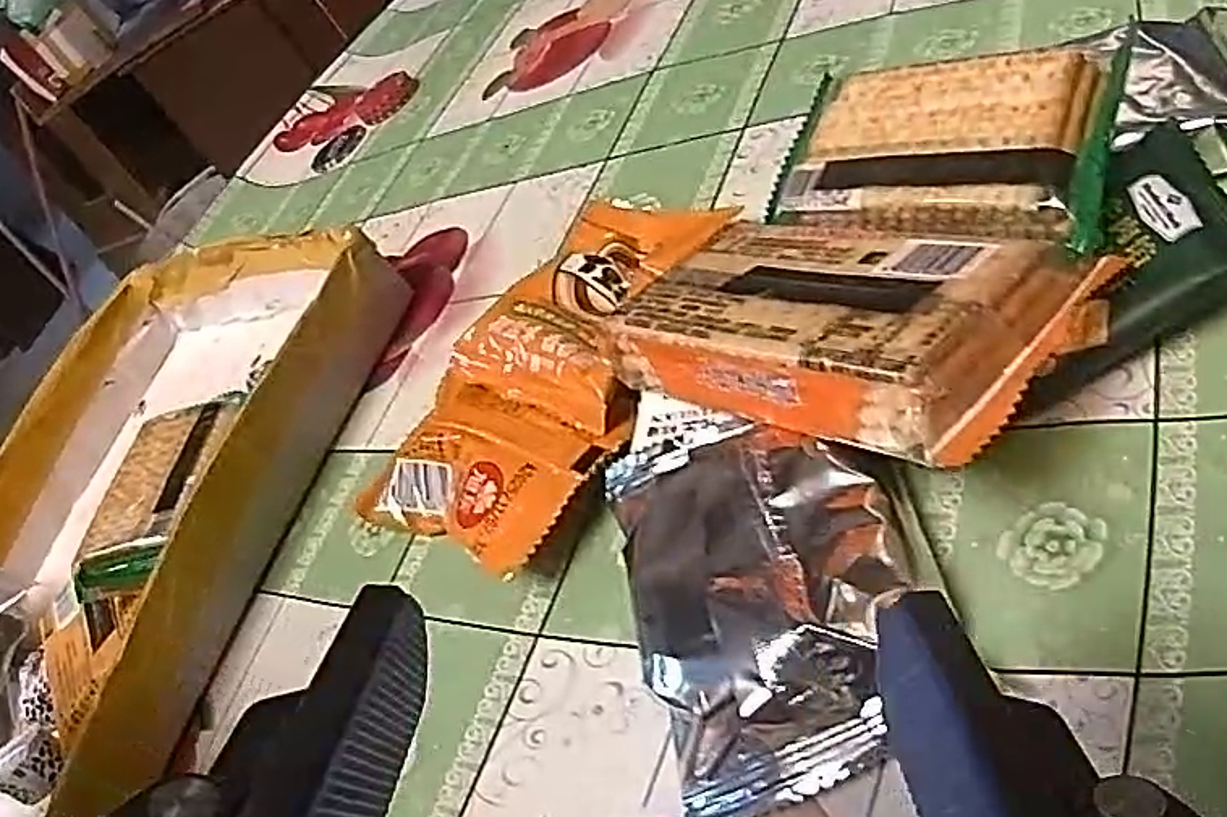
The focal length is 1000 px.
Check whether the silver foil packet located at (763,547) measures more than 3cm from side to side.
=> yes
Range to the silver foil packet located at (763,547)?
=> 19.6cm
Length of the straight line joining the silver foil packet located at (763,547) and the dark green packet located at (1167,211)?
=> 11.7cm
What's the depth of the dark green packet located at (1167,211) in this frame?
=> 19.9cm
